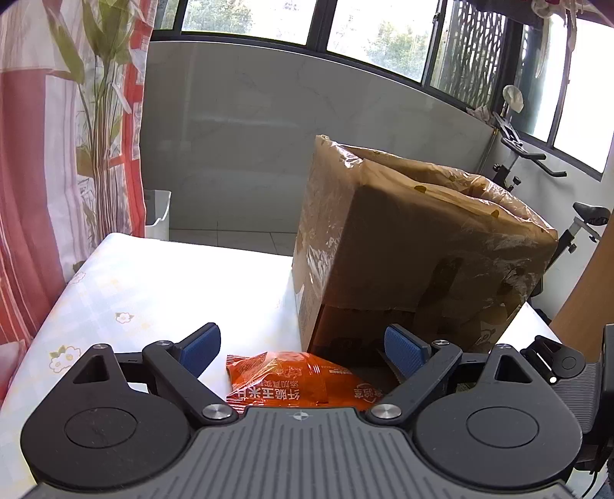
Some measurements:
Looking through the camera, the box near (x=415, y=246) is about 0.232 m away.
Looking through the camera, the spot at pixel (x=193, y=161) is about 1.282 m away.
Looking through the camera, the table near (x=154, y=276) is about 0.387 m away.
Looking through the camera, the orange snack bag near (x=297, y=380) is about 0.203 m away.
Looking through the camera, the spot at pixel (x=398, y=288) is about 0.257 m away.
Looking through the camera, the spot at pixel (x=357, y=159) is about 0.215 m away.
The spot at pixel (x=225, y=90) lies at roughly 1.124 m from the camera.
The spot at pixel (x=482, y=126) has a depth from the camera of 1.536 m.
